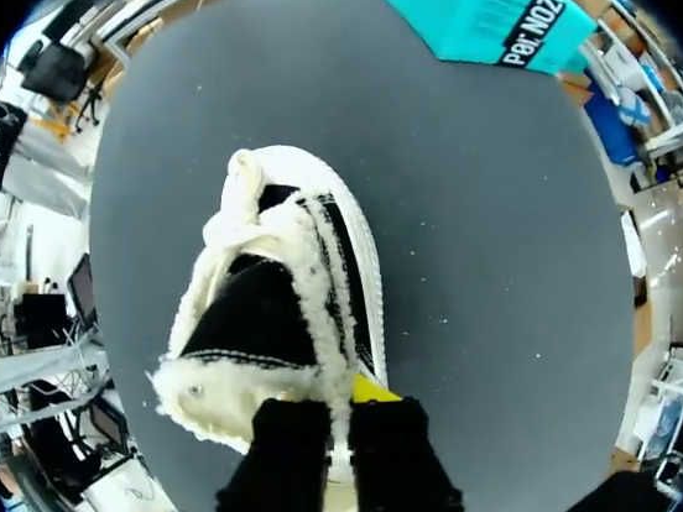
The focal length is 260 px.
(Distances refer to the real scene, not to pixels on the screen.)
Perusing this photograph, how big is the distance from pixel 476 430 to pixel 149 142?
463 millimetres

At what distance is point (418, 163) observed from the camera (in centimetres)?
20.5

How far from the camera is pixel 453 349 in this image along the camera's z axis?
0.186 meters

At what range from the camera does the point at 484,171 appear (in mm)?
203

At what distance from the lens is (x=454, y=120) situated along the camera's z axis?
0.691 feet

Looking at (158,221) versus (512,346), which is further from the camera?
(158,221)

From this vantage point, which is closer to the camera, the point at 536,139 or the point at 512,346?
the point at 512,346

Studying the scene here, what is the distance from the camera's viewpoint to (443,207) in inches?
7.87

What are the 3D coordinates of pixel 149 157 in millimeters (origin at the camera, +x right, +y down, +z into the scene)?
(-217, -117, 220)

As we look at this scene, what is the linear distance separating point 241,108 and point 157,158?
109 mm

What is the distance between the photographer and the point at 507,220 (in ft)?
0.647

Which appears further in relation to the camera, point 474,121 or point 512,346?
point 474,121

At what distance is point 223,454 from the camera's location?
0.178 m

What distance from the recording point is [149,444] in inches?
7.06

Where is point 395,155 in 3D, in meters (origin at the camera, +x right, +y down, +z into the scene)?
(0.046, -0.086, 0.207)

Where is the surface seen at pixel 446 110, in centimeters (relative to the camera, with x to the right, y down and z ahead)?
(10.2, -14.5, 21.2)

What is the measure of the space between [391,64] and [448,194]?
0.161 metres

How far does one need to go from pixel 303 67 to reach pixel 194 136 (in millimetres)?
136

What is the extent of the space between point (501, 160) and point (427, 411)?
23.9cm

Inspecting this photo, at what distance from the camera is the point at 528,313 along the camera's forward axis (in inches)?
7.34

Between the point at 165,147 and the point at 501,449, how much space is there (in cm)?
47.9
